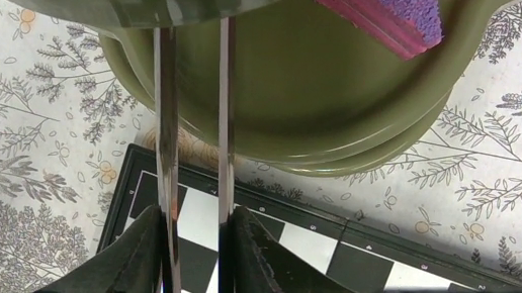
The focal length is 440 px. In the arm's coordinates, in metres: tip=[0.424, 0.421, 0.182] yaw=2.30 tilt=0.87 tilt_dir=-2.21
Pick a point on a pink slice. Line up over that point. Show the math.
Pink slice: at (382, 5)
Spot straight below the gripper: (250, 183)
Gap right in the image ≈ 0.060 m
Gap up in the image ≈ 0.069 m
Image right, in the arm's axes = (cos(yaw), sin(yaw)) = (cos(2.30), sin(2.30)) = (-0.666, 0.746)
Image up, in the arm's axes = (-sin(yaw), cos(yaw)) = (-0.746, -0.666)
Move = gap right × image right + gap up × image up = 0.060 × (-0.666, 0.746) + 0.069 × (-0.746, -0.666) = (-0.091, -0.001) m
New position = tip + move = (0.424, 0.421) + (-0.091, -0.001) = (0.333, 0.420) m
Distance to move = √((-0.091)² + (-0.001)²) = 0.091 m
Lined up already (within 0.02 m)? 0.091 ≥ 0.02, so no
